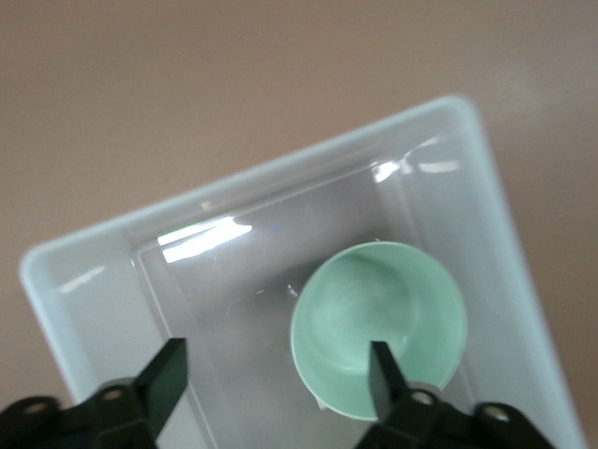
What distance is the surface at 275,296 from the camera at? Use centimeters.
The depth is 29.0 cm.
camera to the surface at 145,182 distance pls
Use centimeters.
The depth is 28.1 cm.
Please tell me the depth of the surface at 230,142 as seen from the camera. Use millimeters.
Roughly 284 mm from the viewpoint.
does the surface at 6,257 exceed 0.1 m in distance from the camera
yes
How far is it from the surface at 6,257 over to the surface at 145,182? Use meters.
About 0.120 m apart.
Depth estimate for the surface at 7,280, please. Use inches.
It's roughly 10.8 in from the lens.
